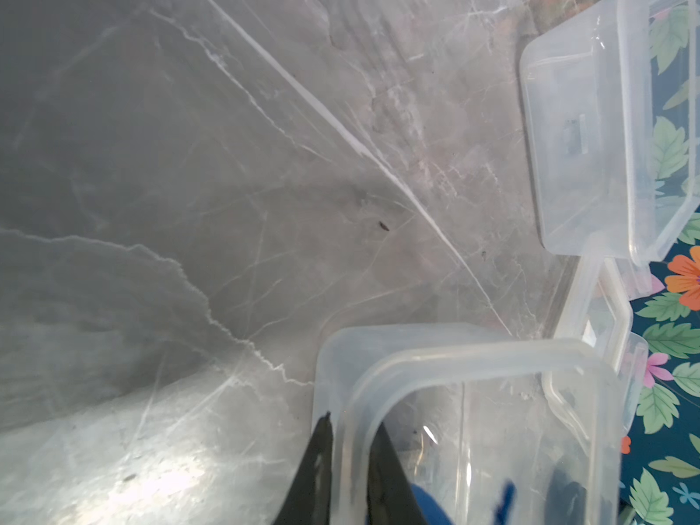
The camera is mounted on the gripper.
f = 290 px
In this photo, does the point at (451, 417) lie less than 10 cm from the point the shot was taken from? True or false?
False
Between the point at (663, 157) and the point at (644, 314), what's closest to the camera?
The point at (663, 157)
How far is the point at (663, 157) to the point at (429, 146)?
28.2 cm
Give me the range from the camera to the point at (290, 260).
13.4 cm
